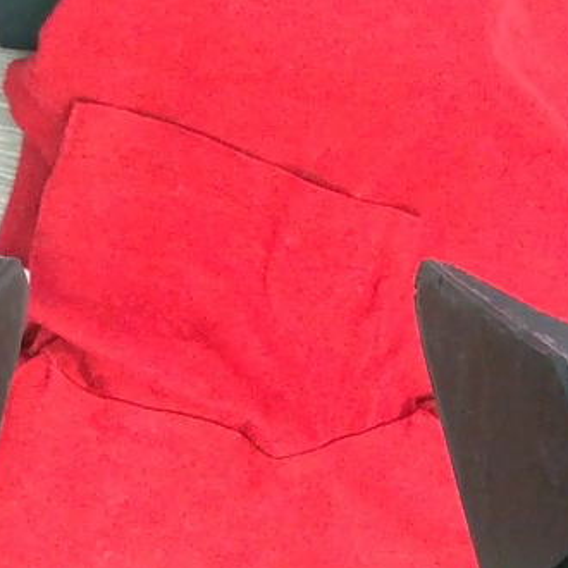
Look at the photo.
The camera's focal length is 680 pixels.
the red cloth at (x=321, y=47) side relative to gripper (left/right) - Right
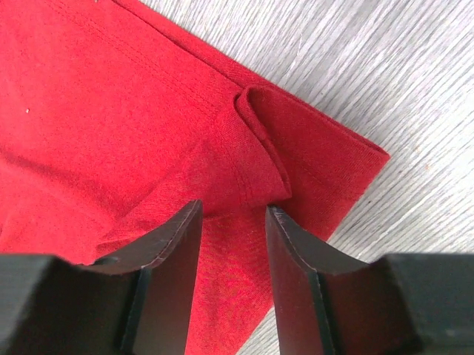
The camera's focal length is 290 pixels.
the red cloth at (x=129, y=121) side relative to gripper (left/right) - Left
